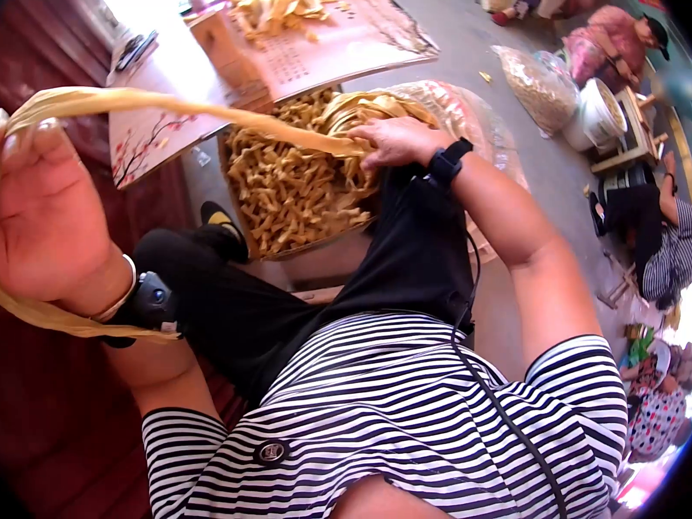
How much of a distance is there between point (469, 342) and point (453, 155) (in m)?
0.274

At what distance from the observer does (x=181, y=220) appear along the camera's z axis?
723 mm

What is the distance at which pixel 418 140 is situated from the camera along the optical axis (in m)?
0.309

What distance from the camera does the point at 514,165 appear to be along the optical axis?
568mm

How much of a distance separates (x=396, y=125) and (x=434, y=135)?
6.1 cm

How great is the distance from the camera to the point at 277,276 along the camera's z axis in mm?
783

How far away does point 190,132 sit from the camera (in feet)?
1.005

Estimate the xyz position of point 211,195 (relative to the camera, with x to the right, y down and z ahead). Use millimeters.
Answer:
(-463, -217, 809)

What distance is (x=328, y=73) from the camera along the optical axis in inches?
12.70

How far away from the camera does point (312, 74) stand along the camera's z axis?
323 mm

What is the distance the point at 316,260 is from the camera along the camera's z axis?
0.812 m

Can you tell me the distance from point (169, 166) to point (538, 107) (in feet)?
4.999

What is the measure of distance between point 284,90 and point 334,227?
12.35 inches

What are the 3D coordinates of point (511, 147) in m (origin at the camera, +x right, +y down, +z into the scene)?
(0.443, -0.286, 0.556)

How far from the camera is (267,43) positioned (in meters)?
0.313

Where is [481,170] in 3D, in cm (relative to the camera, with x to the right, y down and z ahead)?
(15.9, -10.0, 26.8)
